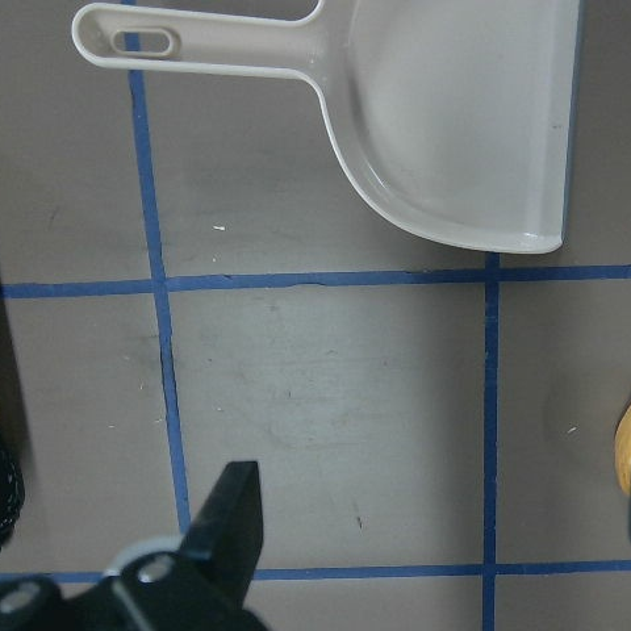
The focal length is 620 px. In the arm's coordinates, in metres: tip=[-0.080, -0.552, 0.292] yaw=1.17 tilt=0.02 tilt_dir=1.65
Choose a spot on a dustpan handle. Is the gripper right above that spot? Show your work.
Dustpan handle: at (178, 40)
Spot straight below the gripper: (418, 289)
Gap right in the picture ≈ -0.132 m
Gap up in the picture ≈ 0.154 m
Picture right, in the arm's axes = (cos(yaw), sin(yaw)) = (cos(1.17), sin(1.17)) = (0.390, 0.921)
Picture up, in the arm's axes = (-sin(yaw), cos(yaw)) = (-0.921, 0.390)
Move = gap right * picture right + gap up * picture up = -0.132 * (0.390, 0.921) + 0.154 * (-0.921, 0.390) = (-0.193, -0.062) m
Target = tip + move = (-0.080, -0.552) + (-0.193, -0.062) = (-0.273, -0.614) m
Distance to move = sqrt((-0.193)^2 + (-0.062)^2) = 0.203 m
Lined up (within 0.02 m)? 0.203 >= 0.02, so no
